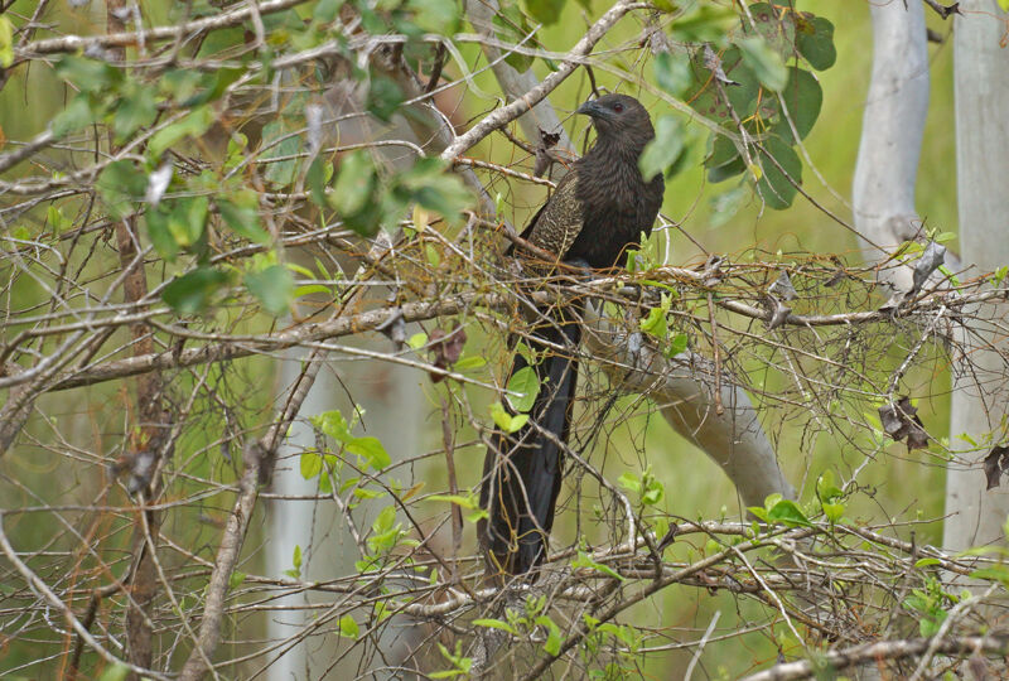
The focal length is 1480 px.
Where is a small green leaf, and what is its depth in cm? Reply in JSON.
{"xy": [777, 175], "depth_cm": 166.3}
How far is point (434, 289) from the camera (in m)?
1.276
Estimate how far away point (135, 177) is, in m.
1.074
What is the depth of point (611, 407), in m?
1.458
